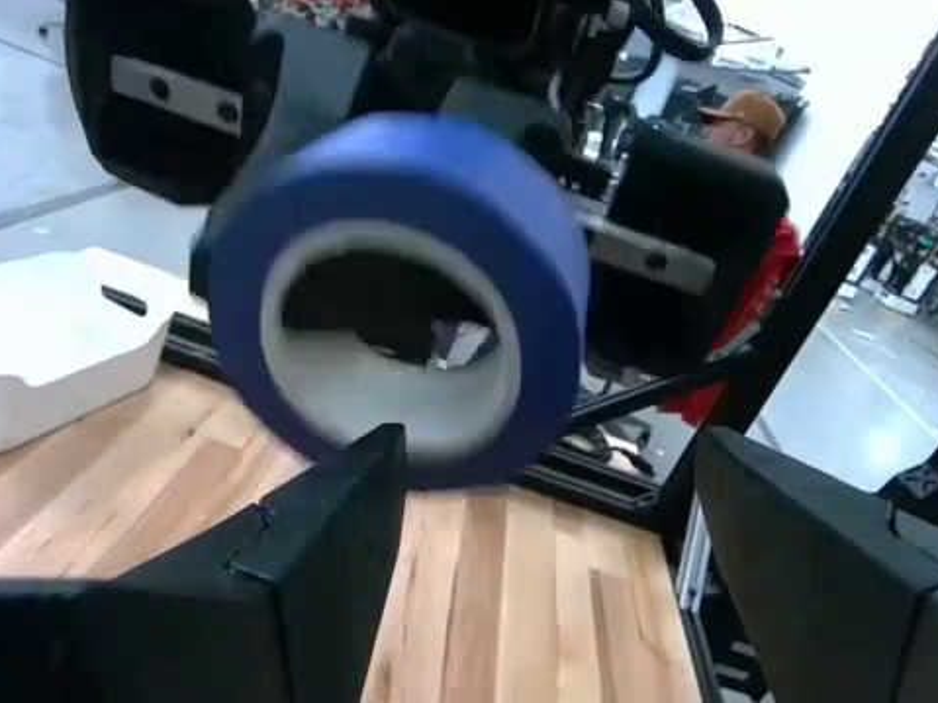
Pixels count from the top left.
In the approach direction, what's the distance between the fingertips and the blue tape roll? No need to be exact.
~1 cm
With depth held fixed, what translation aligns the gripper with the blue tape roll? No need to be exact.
left by 1 cm, up by 4 cm
